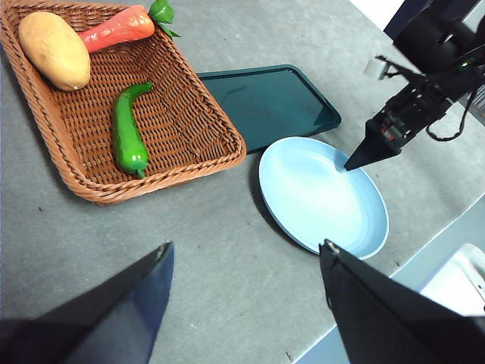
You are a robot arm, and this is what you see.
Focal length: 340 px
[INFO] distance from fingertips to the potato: 342 millimetres
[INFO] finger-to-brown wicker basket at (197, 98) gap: 328 millimetres
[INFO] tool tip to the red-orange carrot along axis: 364 millimetres
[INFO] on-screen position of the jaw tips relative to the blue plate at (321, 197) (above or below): Below
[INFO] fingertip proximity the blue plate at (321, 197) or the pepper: The pepper
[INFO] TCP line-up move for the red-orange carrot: 166 millimetres to the left, 100 millimetres up
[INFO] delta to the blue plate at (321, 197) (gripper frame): 104 millimetres to the right, 119 millimetres down, 334 millimetres forward
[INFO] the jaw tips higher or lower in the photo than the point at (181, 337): Higher
